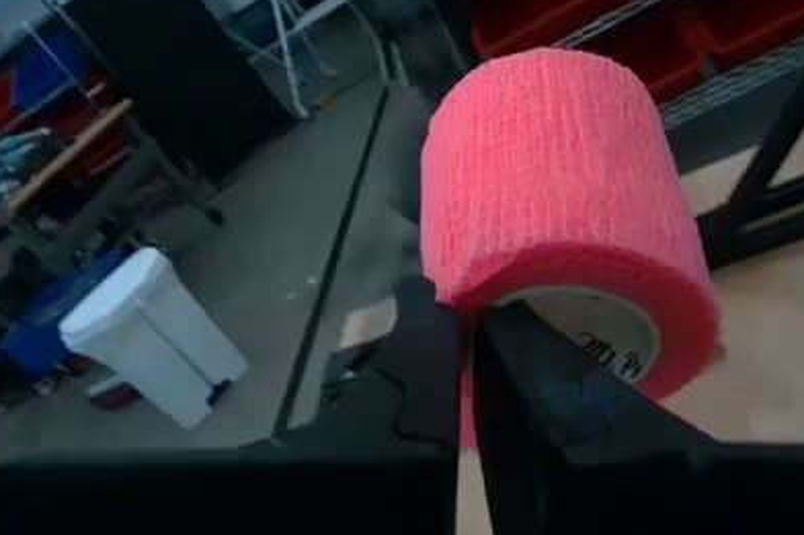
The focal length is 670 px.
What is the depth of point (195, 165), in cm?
467.9
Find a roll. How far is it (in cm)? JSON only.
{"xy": [558, 230], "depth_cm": 9.5}
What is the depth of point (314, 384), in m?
2.35
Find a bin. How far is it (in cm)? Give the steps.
Position in the image: (140, 326)
Edge pixels: (100, 285), (210, 396)
Apparent size = √((210 - 100)² + (396 - 285)²) = 156 px
Actual size ≈ 60.4 cm
Depth = focal length · actual size / apparent size = 670 · 60.4 / 156 = 259.4 cm
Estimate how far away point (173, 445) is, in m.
2.55
